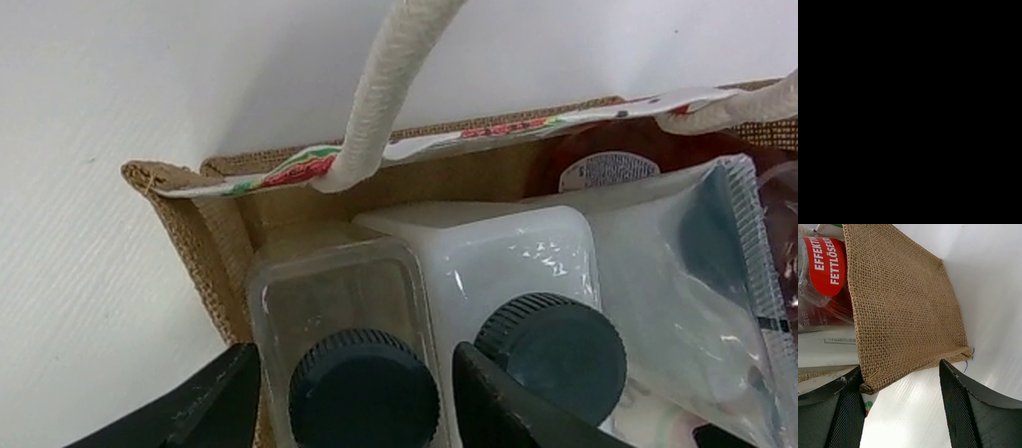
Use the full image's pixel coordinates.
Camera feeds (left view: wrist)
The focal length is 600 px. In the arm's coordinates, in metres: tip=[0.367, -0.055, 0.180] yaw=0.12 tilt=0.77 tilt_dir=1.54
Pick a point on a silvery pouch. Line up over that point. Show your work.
Silvery pouch: at (707, 294)
Spot straight below the gripper: (351, 357)
Error right in the picture ≈ 0.080 m
Error up in the picture ≈ 0.017 m
Picture right, in the arm's axes = (cos(yaw), sin(yaw)) = (cos(0.12), sin(0.12)) = (0.993, 0.120)
Picture up, in the arm's axes = (-sin(yaw), cos(yaw)) = (-0.120, 0.993)
Move = error right * picture right + error up * picture up = 0.080 * (0.993, 0.120) + 0.017 * (-0.120, 0.993) = (0.077, 0.026) m
Target = tip + move = (0.367, -0.055) + (0.077, 0.026) = (0.444, -0.029) m
Length of the move = sqrt(0.077^2 + 0.026^2) = 0.081 m
Lined up to begin with (within 0.02 m)? 0.081 >= 0.02, so no
